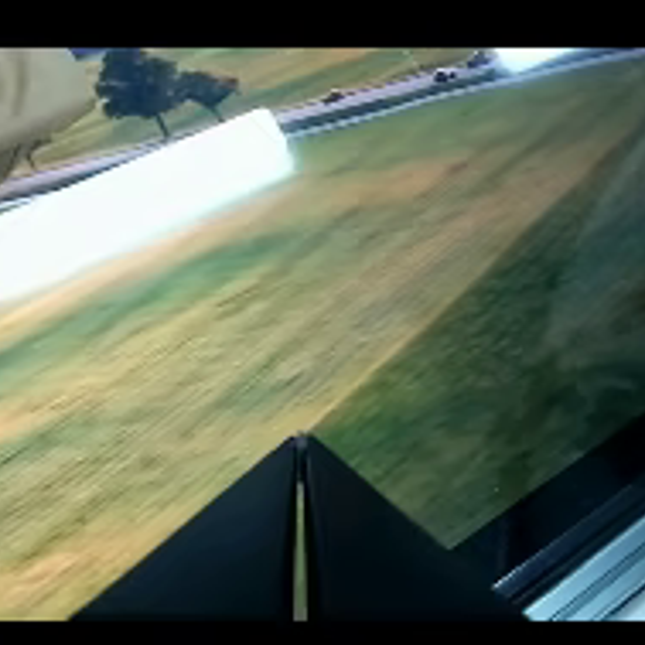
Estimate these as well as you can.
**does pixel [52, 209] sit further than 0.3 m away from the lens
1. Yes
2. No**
1

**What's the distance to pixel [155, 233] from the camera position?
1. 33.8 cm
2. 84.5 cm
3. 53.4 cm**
3

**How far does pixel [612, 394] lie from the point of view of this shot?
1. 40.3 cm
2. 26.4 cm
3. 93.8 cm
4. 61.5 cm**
4

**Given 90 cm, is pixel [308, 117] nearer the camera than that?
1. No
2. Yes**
2

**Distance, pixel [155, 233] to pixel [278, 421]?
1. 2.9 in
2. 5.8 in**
2

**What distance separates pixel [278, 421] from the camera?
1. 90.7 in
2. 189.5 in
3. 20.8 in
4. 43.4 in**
3

